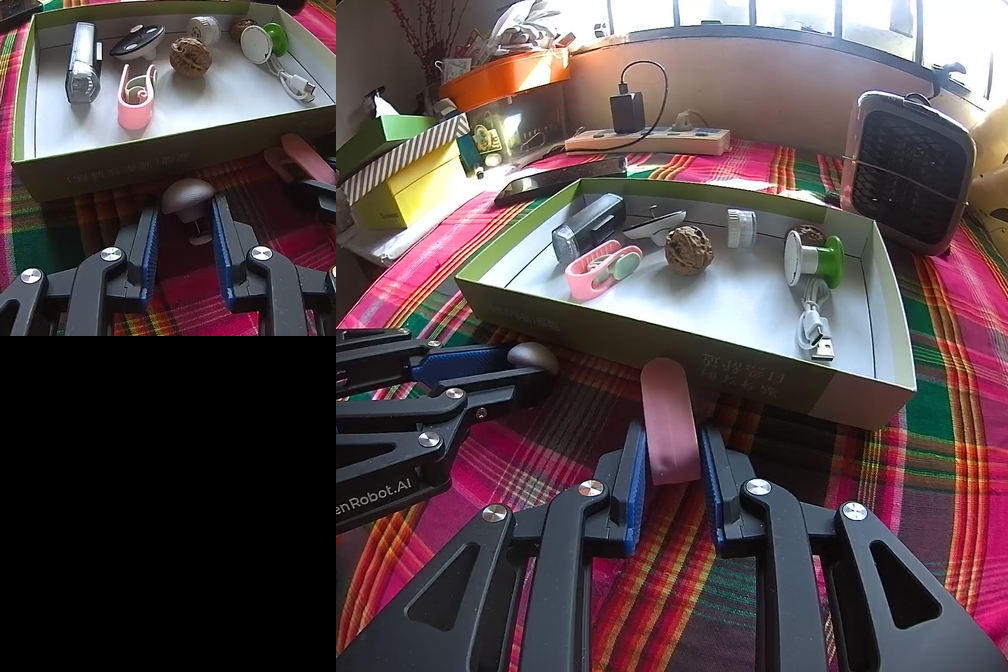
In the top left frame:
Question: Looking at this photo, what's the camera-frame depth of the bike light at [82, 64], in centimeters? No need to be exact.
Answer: About 15 cm.

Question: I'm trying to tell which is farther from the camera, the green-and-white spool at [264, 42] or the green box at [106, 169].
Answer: The green-and-white spool.

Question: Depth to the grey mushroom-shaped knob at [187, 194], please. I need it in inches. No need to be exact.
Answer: About 4 in.

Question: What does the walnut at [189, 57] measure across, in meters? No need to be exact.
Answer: About 0.03 m.

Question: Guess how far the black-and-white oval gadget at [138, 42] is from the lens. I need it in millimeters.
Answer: About 184 mm.

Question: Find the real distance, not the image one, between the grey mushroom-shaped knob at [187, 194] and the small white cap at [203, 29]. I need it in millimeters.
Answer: About 149 mm.

